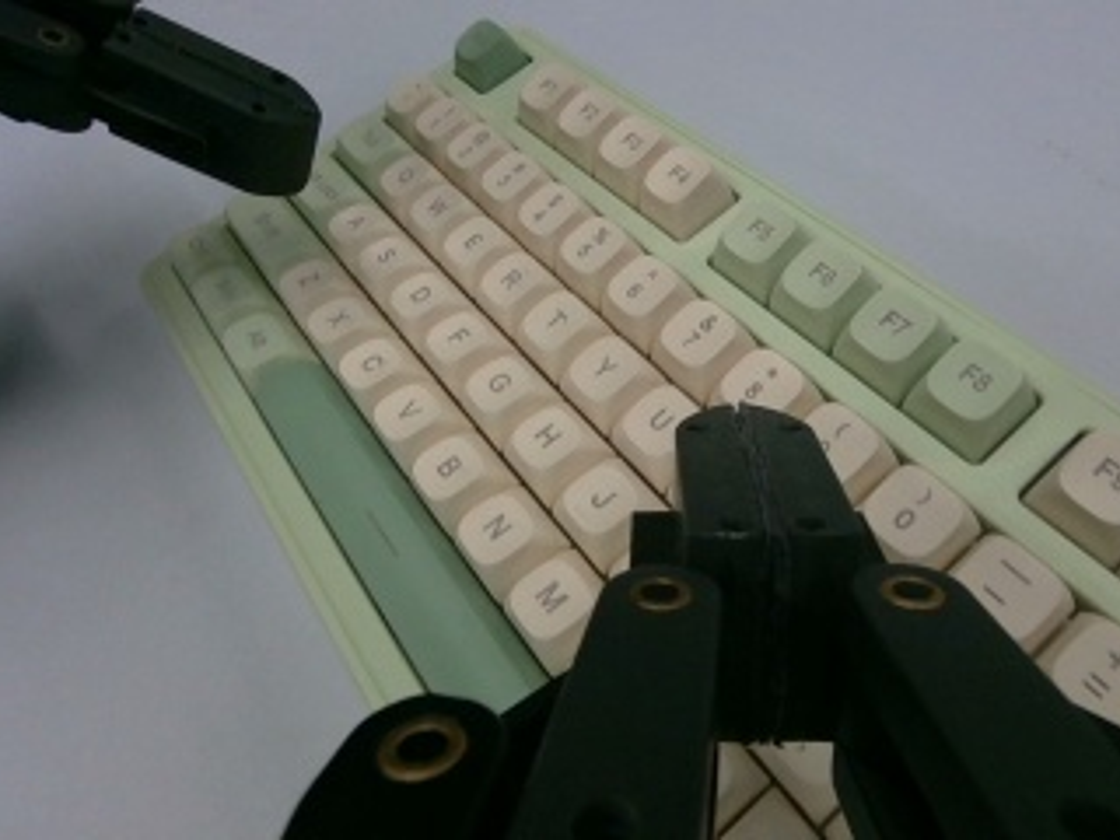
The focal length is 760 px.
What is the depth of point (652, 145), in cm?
19.0
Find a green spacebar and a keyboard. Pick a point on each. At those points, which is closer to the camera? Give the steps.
Green spacebar: pixel (474, 663), depth ~ 13.6 cm
Keyboard: pixel (530, 281), depth ~ 18.1 cm
Comparison: 13.6 < 18.1
Answer: green spacebar
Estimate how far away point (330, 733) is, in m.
0.160
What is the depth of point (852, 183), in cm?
22.7
